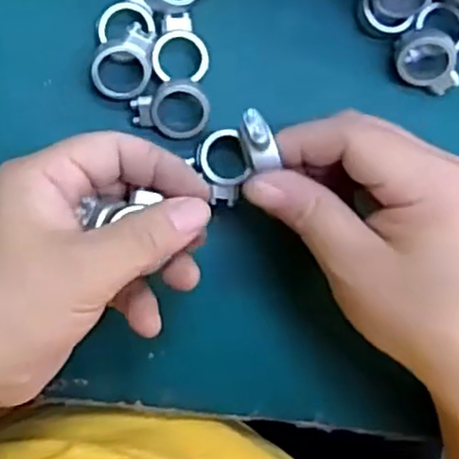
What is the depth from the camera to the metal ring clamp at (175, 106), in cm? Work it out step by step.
Edges: (131, 109), (210, 109)
Actual size parallel to the image plane: about 3.5 cm
Size in pixels = 210 - 131 = 79 px
Focal length: about 720 px
Distance = focal length * actual size / size in pixels = 720 * 3.5 / 79 = 31.9 cm
